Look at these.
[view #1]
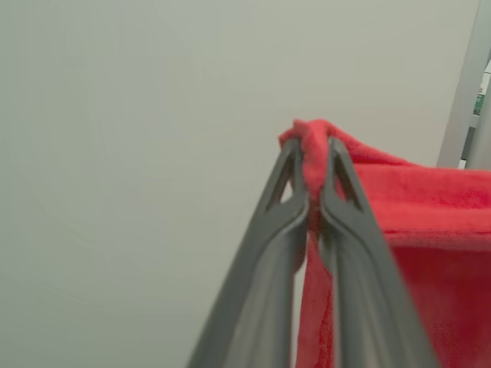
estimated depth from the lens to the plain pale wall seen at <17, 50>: 16 inches
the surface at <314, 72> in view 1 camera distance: 16 inches
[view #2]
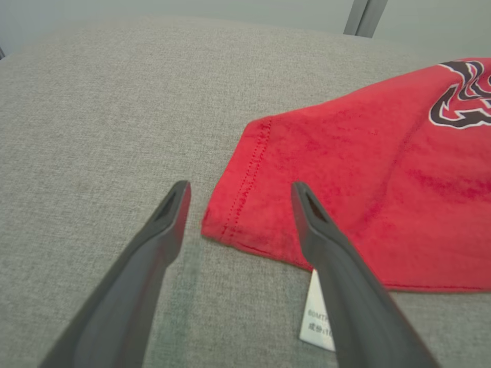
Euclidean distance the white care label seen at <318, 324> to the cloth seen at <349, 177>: 3 inches
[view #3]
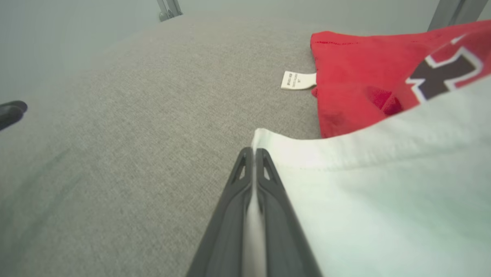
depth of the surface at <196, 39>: 14 inches
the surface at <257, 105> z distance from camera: 8 inches
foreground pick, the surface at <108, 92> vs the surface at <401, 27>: The surface at <108, 92>
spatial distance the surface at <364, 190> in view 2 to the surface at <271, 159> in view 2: 2 inches
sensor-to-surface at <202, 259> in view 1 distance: 18 inches
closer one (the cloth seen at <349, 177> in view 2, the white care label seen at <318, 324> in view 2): The white care label
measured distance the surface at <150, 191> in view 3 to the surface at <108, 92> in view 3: 8 inches
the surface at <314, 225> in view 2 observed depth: 3 inches
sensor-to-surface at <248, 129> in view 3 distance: 7 inches
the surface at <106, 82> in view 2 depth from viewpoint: 8 inches
